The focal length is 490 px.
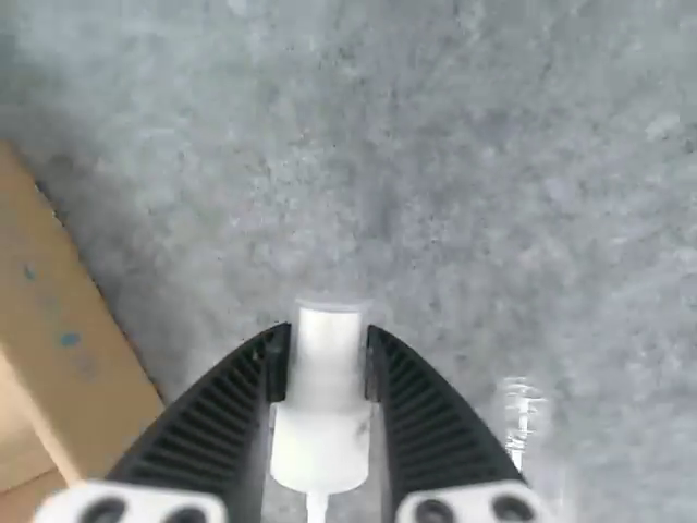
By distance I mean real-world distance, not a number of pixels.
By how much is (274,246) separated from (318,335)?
57 millimetres

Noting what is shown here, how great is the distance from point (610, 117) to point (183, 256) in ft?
0.507

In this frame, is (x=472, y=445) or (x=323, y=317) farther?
(x=323, y=317)

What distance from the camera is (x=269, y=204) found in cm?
17.2

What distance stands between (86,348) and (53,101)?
0.087 meters

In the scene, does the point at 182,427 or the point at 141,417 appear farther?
the point at 141,417

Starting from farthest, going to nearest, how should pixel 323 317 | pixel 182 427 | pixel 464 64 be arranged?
pixel 464 64
pixel 323 317
pixel 182 427

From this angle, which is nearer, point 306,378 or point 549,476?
point 306,378

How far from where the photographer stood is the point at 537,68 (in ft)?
0.525

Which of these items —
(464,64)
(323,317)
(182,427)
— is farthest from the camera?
(464,64)

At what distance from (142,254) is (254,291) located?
4.3cm

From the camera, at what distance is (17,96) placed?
0.170 m

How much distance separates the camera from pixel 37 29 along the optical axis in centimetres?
16.6

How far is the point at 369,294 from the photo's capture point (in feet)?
0.579

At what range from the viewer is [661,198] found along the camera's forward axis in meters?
0.166

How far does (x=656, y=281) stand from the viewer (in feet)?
0.565

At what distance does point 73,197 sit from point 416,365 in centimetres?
13.7

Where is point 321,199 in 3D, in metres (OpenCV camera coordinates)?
(-0.013, -0.022, 0.171)

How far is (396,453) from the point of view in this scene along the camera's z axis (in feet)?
0.299

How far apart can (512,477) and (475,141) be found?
11.3 centimetres

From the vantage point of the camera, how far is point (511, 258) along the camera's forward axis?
6.76 inches

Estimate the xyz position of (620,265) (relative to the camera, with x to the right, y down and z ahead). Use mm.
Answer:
(91, 1, 171)

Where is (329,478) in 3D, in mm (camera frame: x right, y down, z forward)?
(-8, 58, 131)
